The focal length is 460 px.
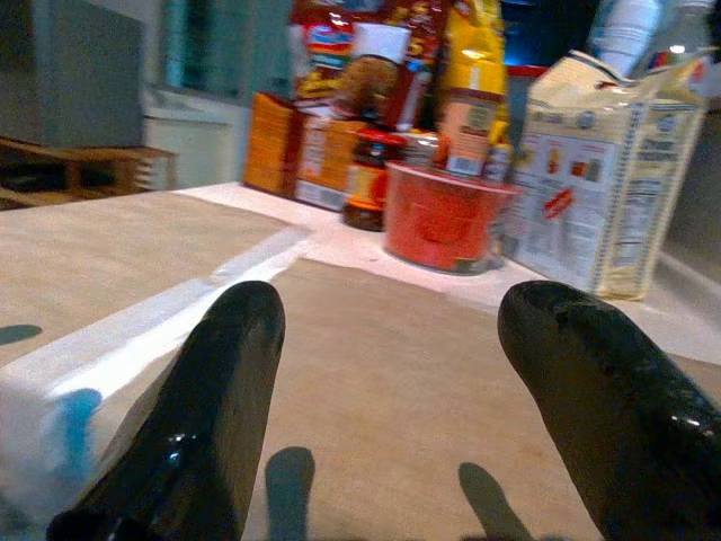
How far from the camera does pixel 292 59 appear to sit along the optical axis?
1.882ft

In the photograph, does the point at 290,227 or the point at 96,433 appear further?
the point at 290,227

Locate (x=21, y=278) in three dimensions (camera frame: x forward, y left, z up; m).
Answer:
(0.245, 0.185, -0.007)

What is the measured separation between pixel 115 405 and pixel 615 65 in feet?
1.949

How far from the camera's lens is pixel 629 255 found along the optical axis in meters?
0.425

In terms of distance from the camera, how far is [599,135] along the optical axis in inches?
15.58

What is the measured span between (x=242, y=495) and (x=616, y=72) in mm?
525

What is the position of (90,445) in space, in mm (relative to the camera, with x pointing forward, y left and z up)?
(158, 95, -64)

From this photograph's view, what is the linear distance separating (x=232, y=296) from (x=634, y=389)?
70mm

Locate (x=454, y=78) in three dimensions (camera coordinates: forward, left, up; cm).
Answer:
(52.2, -11.0, 21.8)

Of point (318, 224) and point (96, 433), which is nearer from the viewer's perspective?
point (96, 433)

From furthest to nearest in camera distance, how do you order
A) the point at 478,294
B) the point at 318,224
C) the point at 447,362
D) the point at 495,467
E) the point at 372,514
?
the point at 318,224, the point at 478,294, the point at 447,362, the point at 495,467, the point at 372,514

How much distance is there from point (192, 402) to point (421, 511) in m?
0.120

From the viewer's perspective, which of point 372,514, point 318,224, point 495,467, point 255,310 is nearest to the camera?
point 255,310

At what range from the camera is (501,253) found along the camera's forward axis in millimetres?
529

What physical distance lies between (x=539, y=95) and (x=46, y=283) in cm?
47.3

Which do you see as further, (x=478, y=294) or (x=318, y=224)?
(x=318, y=224)

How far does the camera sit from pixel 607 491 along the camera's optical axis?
69mm

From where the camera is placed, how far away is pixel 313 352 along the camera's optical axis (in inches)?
9.16

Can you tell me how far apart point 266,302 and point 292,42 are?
0.551m

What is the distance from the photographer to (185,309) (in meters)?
0.248

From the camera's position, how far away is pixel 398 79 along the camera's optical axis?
517 millimetres

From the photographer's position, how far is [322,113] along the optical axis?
1.827 ft
